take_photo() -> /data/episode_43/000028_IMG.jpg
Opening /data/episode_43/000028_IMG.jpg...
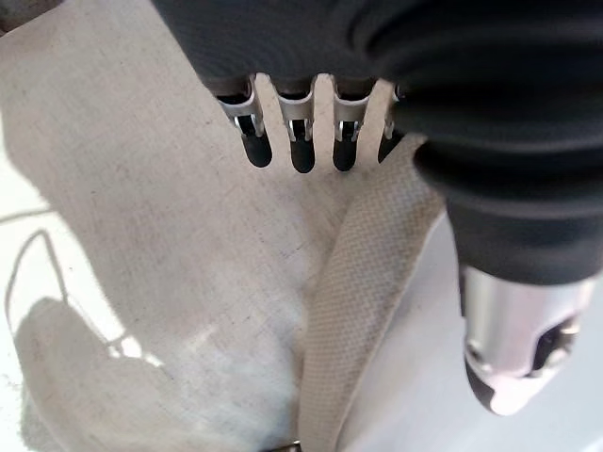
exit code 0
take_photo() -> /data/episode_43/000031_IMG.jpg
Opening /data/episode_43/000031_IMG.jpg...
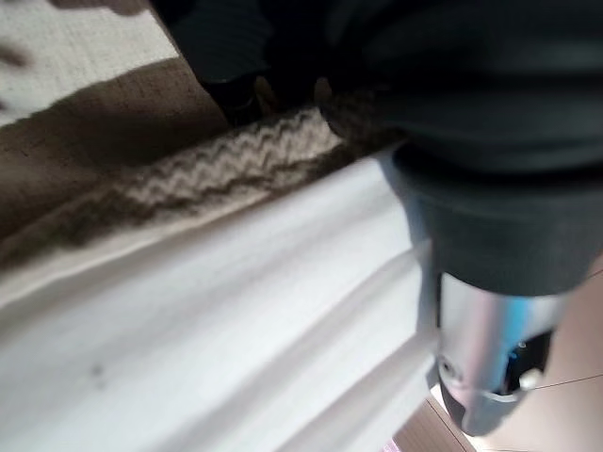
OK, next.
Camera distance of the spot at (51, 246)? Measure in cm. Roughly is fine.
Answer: approx. 7 centimeters
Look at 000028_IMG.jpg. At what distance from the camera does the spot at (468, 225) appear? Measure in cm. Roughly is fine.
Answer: approx. 7 centimeters
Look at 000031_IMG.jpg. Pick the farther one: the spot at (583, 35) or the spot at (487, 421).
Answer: the spot at (487, 421)
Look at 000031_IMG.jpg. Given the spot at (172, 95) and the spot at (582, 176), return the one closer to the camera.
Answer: the spot at (582, 176)
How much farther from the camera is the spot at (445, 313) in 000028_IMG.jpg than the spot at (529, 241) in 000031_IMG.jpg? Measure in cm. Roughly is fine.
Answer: 10 centimeters
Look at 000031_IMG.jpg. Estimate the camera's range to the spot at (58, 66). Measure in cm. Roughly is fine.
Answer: approx. 12 centimeters
